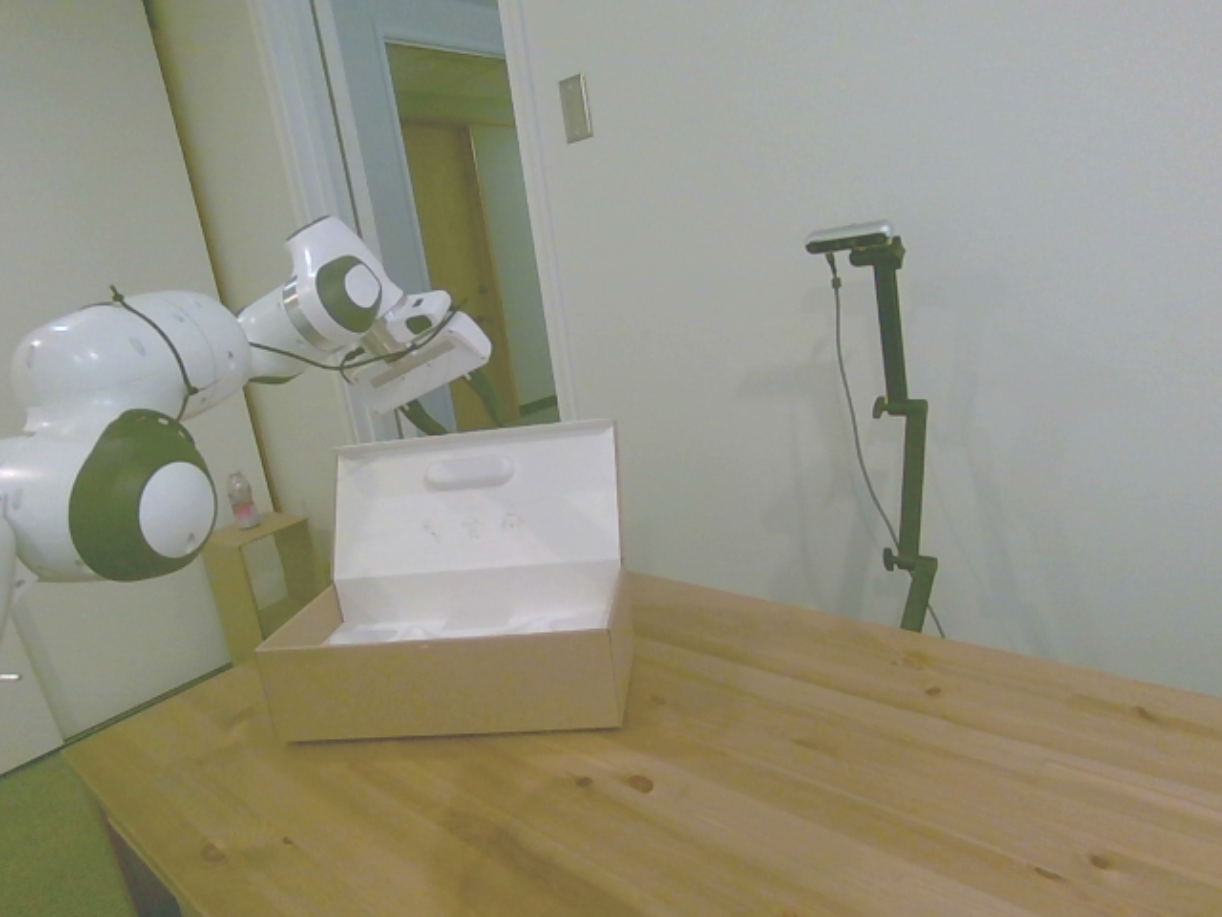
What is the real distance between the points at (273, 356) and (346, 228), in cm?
18.0
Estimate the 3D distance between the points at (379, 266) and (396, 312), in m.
0.059
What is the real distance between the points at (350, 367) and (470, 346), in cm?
18.2
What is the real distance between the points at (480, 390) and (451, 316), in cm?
11.1
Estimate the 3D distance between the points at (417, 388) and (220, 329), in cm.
37.9
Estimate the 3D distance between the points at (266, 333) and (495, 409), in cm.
30.8
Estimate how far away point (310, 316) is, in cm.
83.0
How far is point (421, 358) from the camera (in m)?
0.993
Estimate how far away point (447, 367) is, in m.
0.995
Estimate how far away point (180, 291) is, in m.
0.645
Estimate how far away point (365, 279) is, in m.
0.873
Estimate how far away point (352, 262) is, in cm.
86.5
